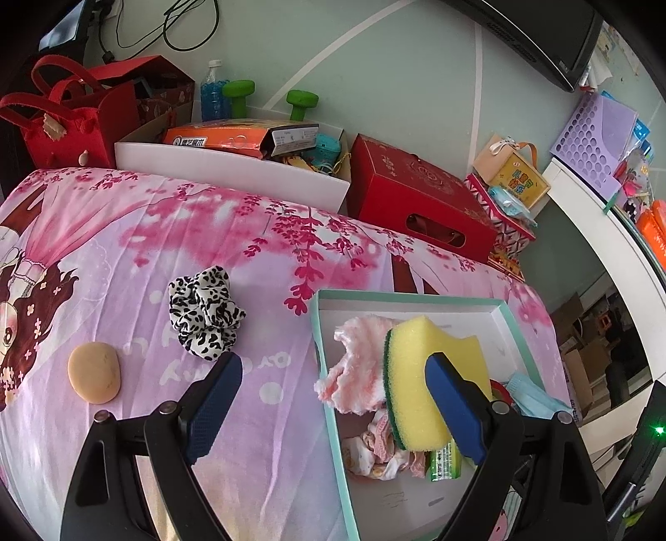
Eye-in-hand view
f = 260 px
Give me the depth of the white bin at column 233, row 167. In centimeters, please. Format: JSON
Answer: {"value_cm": 31.6}
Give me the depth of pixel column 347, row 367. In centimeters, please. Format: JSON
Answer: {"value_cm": 15.6}
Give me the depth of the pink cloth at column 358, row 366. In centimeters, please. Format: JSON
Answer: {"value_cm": 15.9}
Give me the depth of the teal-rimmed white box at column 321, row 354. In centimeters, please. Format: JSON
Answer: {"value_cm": 19.3}
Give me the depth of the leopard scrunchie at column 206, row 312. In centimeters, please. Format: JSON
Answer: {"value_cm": 16.2}
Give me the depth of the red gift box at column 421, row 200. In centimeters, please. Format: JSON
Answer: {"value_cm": 42.7}
